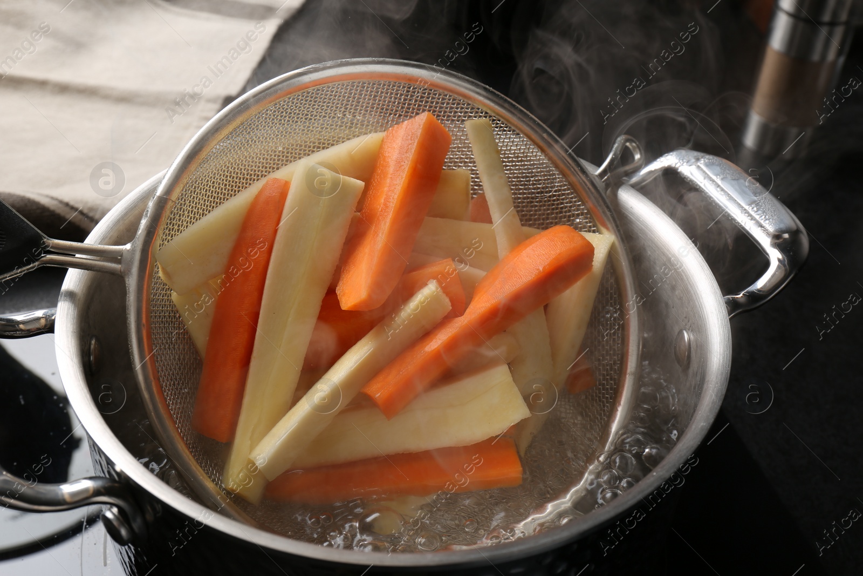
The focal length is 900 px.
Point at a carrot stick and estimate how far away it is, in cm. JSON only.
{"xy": [238, 318], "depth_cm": 32.0}
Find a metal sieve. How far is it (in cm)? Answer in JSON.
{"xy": [326, 125], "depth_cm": 37.7}
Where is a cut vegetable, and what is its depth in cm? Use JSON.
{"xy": [290, 307], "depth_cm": 31.3}
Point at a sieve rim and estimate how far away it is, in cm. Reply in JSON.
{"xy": [238, 117], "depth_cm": 33.6}
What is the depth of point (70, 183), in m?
0.447
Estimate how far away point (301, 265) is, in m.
0.315
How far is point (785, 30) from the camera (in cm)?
45.7
